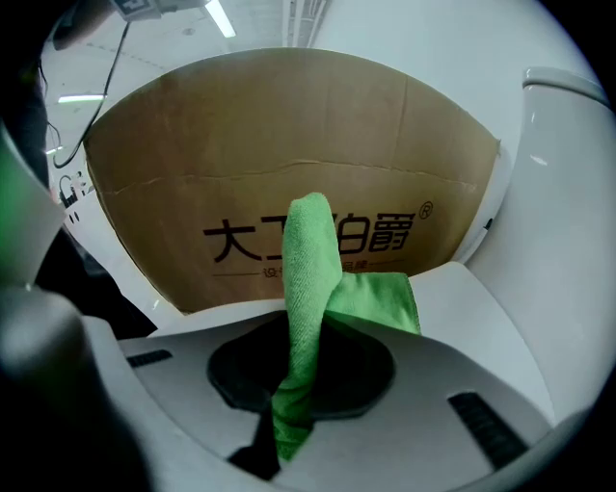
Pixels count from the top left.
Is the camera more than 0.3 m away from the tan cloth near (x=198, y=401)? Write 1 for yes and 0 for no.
There isn't a tan cloth in this view.
Can you tell how far pixel (x=232, y=281) is from the camera? A rough figure will do. Tell me briefly.
It's roughly 0.24 m from the lens.
closer to camera: the printed cardboard near (x=289, y=165) or pixel (x=255, y=306)? Tell me briefly.
Pixel (x=255, y=306), it seems.
Camera-to-pixel (x=221, y=195) range? A rough figure will do. Tell me briefly.
It's roughly 0.16 m from the lens.
Point to the green cloth.
(x=312, y=271)
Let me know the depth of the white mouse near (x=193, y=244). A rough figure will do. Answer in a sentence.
This image doesn't seem to have a white mouse in it.
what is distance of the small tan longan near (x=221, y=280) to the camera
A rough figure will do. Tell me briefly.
I don't see a small tan longan.
